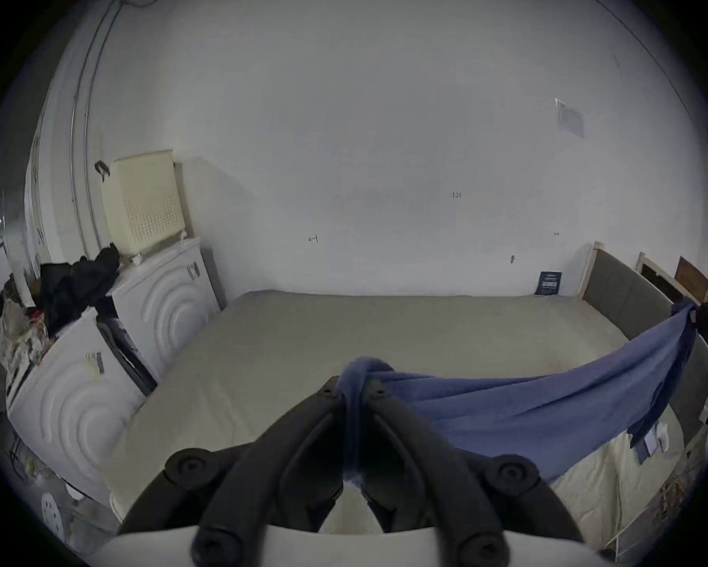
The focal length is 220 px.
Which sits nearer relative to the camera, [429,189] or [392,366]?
[392,366]

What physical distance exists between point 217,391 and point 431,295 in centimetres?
99.7

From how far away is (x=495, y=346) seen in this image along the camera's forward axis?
2.219 feet

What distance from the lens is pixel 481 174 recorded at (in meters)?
0.778

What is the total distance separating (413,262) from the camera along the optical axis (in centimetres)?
100.2

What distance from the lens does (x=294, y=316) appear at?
920mm

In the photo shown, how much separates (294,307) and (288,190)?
530 millimetres

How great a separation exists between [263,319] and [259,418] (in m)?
0.472

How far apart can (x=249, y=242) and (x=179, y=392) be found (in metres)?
0.775

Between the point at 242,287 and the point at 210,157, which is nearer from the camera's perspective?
the point at 210,157

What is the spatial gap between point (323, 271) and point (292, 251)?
184 millimetres

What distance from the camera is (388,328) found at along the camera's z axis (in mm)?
824

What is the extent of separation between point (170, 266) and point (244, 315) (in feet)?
1.376

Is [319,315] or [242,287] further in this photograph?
[242,287]

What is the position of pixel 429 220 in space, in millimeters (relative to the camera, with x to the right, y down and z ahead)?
(327, -273, 908)

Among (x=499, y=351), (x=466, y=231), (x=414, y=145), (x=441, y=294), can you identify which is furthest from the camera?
(x=441, y=294)

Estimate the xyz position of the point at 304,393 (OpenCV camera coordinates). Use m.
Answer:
(-0.141, 0.311, 0.573)

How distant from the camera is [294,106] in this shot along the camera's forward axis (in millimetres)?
727

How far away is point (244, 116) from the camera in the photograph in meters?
0.750

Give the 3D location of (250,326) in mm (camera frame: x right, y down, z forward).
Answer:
(-430, 177, 855)

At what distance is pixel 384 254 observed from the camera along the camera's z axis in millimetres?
1002

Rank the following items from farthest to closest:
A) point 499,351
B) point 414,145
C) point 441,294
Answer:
point 441,294 > point 414,145 > point 499,351

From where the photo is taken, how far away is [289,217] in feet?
3.186
